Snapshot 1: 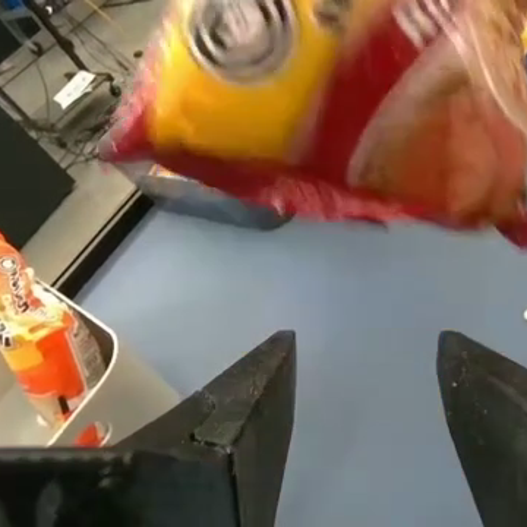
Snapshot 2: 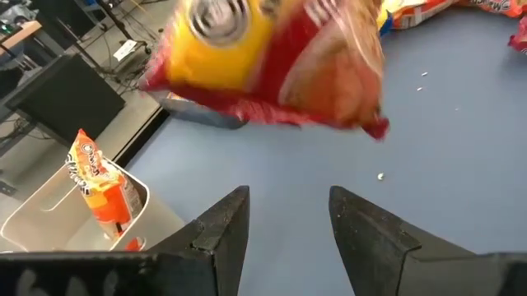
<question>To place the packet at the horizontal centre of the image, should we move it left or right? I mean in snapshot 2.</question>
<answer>Right.</answer>
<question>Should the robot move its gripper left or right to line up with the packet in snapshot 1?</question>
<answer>Left.</answer>
